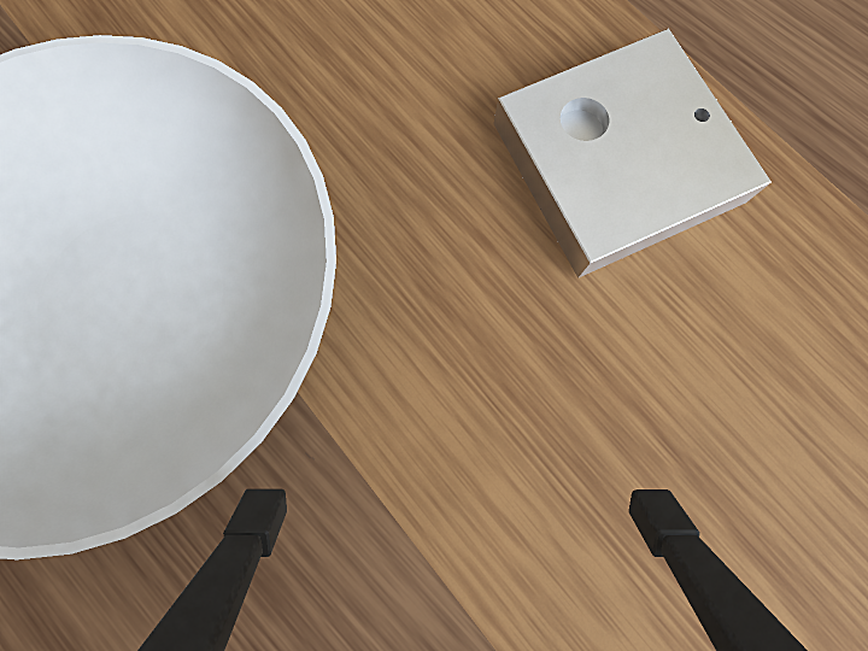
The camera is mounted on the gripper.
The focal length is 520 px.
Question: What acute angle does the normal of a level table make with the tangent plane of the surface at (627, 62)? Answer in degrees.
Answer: 90 degrees

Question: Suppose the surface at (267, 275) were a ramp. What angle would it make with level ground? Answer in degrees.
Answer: 29 degrees

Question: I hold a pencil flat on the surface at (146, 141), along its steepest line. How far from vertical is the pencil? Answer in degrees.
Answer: 53 degrees

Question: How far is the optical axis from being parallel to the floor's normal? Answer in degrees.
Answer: 13 degrees

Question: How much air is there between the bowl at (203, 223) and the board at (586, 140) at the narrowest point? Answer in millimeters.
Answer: 76 millimetres

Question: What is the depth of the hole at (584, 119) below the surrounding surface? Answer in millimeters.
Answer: 7 millimetres

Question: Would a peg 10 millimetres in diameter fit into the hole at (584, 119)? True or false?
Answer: true

